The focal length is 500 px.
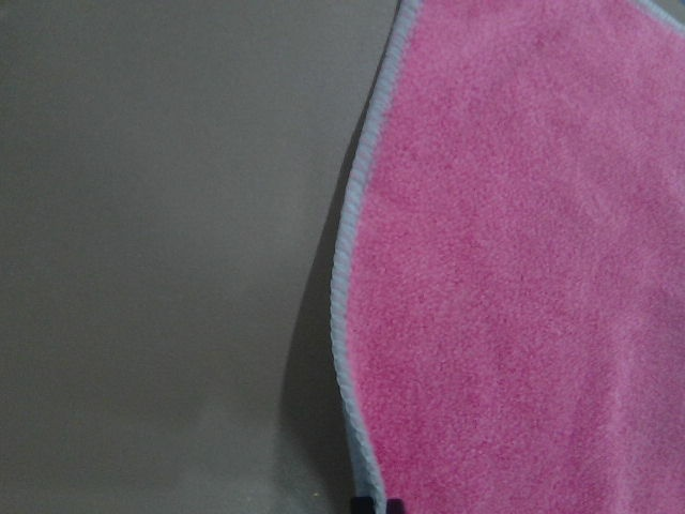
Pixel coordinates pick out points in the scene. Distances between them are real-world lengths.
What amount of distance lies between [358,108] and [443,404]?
109 millimetres

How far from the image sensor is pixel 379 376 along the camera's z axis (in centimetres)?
17.2

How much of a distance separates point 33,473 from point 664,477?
0.25m

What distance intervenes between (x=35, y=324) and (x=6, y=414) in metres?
0.03

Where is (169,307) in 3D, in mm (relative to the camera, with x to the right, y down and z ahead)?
(-54, 15, 155)

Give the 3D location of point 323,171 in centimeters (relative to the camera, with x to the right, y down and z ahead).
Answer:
(-0.6, -3.0, 17.0)

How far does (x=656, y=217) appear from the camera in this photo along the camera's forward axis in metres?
0.22

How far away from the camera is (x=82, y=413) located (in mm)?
147

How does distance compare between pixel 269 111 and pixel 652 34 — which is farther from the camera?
pixel 652 34

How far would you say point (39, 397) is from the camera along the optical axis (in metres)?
0.14

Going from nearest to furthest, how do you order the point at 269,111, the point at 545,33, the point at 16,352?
the point at 16,352 < the point at 269,111 < the point at 545,33

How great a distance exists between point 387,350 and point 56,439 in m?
0.11

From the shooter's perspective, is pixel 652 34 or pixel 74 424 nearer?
pixel 74 424

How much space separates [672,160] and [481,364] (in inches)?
5.23

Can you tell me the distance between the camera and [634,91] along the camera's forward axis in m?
0.21

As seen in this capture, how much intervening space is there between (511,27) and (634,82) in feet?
0.22

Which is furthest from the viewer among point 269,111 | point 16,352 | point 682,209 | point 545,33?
point 682,209

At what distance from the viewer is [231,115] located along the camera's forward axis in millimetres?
160

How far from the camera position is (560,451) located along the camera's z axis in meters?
0.20

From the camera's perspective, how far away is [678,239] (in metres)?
0.22

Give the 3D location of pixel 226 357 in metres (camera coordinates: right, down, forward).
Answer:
(-0.038, 0.032, 0.161)

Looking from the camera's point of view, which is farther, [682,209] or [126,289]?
[682,209]

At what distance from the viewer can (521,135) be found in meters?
0.20
